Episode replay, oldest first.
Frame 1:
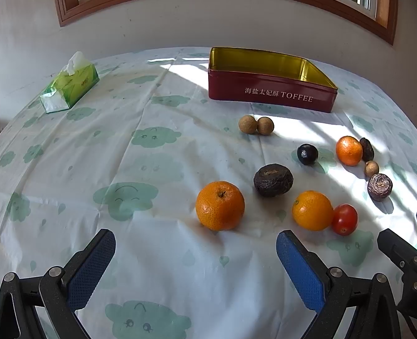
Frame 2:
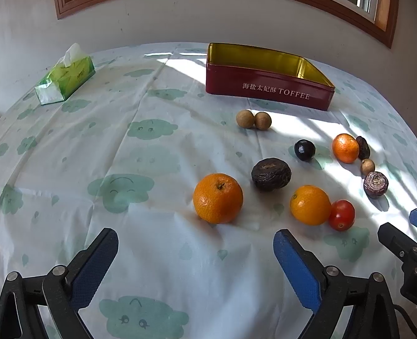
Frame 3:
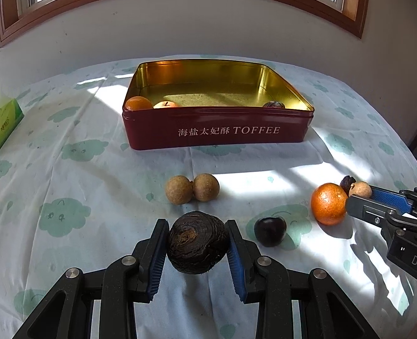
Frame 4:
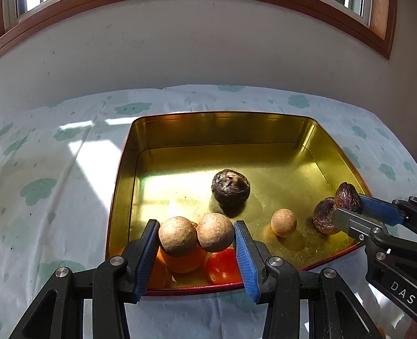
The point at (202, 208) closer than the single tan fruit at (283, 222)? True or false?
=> False.
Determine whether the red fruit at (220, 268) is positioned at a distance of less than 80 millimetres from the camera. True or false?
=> False.
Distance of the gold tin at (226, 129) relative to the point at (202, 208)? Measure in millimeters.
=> Approximately 104 millimetres.
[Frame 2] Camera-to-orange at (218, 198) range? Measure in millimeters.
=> Approximately 142 millimetres.
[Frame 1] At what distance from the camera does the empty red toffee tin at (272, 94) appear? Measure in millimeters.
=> Approximately 283 millimetres.
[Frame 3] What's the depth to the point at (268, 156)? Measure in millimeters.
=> Approximately 217 millimetres.
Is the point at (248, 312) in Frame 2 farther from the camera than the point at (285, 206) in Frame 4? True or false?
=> False.
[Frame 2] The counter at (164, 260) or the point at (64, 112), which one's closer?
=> The counter at (164, 260).
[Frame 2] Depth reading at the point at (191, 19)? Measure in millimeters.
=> Approximately 552 millimetres.
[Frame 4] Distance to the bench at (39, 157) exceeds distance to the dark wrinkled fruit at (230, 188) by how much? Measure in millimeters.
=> Approximately 42 millimetres.
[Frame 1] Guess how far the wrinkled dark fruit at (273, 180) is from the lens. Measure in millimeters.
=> Approximately 161 millimetres.
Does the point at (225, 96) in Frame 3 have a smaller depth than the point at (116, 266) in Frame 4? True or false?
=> False.
